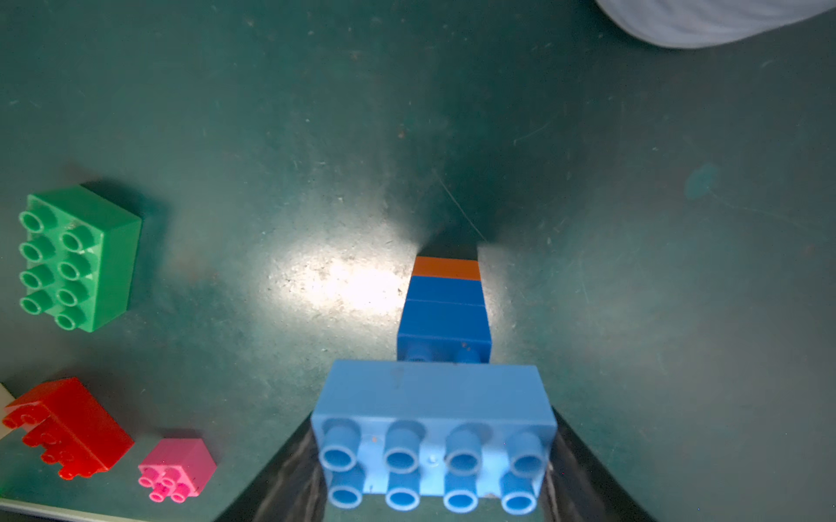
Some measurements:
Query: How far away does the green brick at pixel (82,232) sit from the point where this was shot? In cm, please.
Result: 13.8
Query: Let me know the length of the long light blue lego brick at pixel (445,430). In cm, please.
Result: 6.1
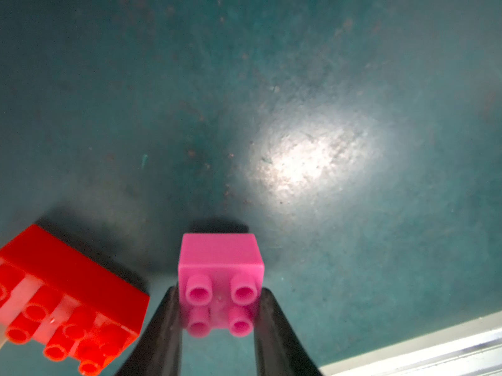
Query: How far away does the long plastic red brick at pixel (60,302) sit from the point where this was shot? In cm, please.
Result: 7.8
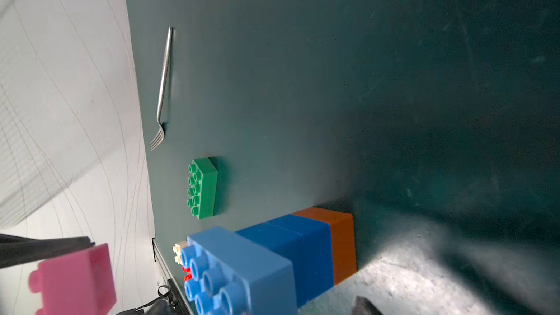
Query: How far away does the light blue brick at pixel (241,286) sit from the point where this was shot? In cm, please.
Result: 8.3
